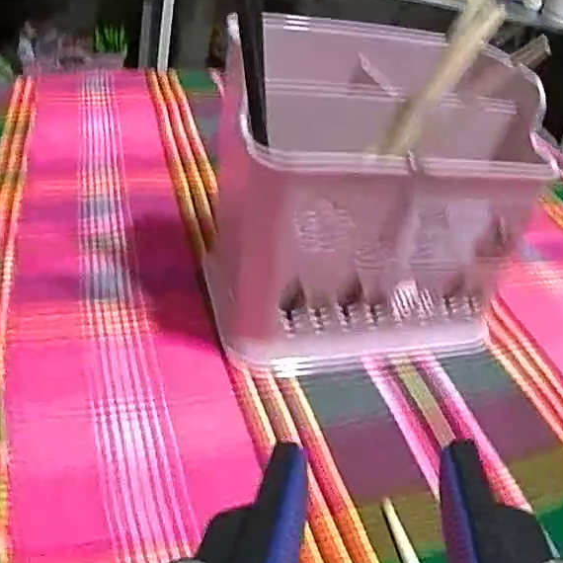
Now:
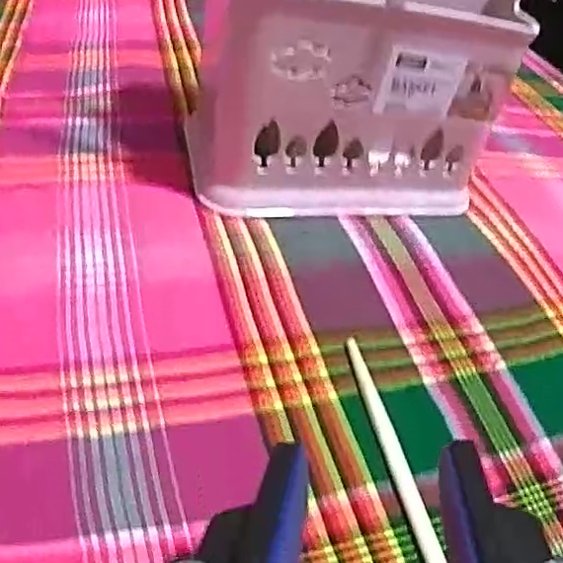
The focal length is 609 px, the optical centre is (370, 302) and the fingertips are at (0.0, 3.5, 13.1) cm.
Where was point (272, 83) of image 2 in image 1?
[296, 250]
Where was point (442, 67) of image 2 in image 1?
[463, 219]
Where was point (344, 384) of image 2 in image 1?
[384, 550]
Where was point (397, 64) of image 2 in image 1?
[419, 220]
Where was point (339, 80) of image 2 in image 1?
[363, 243]
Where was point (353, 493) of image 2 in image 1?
out of view
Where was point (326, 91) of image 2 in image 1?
[350, 253]
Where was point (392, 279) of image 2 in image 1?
[420, 428]
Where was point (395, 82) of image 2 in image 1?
[418, 237]
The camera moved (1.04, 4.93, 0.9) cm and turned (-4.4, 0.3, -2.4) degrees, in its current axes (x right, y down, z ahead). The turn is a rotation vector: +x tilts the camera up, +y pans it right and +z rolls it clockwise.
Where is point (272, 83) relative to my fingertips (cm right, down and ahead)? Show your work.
Match in image 1: (296, 250)
Lens distortion: too large to triangulate
Depth ≈ 23.8 cm
Right of the camera ≈ -4.1 cm
Down from the camera ≈ -9.1 cm
From the fingertips = (right, down, depth) - fingertips = (-4.1, -9.1, 23.8) - (0.0, 3.5, 13.1) = (-4.1, -12.6, 10.7) cm
If I closed now, would that point be between the fingertips? no
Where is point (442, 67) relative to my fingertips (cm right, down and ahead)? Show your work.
Match in image 1: (463, 219)
Lens distortion: too large to triangulate
Depth ≈ 25.7 cm
Right of the camera ≈ 3.2 cm
Down from the camera ≈ -10.5 cm
From the fingertips = (right, down, depth) - fingertips = (3.2, -10.5, 25.7) - (0.0, 3.5, 13.1) = (3.2, -14.0, 12.6) cm
If I closed now, would that point be between the fingertips? no
